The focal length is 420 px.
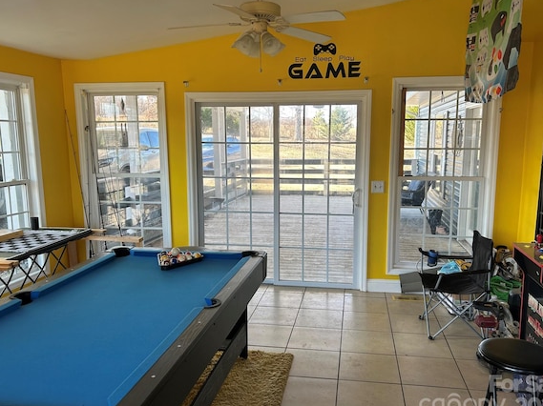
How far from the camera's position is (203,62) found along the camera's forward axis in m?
4.69

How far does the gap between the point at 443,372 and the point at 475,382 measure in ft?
0.74

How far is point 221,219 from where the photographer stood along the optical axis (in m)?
5.02

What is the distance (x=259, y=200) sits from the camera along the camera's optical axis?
4.89m

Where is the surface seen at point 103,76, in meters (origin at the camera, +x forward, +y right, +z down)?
(4.89, -1.94, -1.46)

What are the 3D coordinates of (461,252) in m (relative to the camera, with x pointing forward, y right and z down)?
(4.56, 2.09, 0.54)

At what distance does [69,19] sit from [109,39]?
0.68 meters

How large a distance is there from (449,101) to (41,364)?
13.8 ft

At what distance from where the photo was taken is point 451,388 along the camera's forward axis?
288cm

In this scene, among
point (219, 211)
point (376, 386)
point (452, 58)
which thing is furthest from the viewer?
point (219, 211)

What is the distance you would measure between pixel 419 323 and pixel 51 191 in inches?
164

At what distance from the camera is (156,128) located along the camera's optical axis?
494 cm

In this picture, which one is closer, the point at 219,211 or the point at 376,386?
the point at 376,386

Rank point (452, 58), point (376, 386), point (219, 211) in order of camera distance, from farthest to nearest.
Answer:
point (219, 211)
point (452, 58)
point (376, 386)

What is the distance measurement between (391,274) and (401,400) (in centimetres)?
202

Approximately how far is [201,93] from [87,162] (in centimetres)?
164

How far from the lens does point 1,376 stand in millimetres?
1588

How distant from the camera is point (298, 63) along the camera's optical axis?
451cm

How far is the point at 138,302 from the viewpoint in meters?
2.32

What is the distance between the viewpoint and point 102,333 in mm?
1942

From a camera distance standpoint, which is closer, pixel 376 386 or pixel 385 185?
pixel 376 386

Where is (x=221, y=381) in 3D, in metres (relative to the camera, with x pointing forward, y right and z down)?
(2.53, -0.30, 1.08)

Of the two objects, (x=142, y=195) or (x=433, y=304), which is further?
(x=142, y=195)
